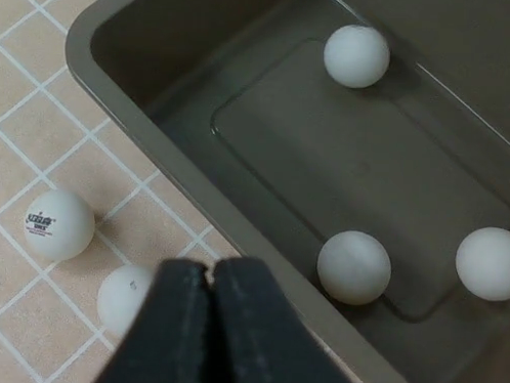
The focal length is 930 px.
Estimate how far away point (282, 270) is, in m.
0.444
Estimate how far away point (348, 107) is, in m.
0.589
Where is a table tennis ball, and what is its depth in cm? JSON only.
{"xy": [494, 260], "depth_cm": 50.4}
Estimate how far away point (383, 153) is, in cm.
57.3
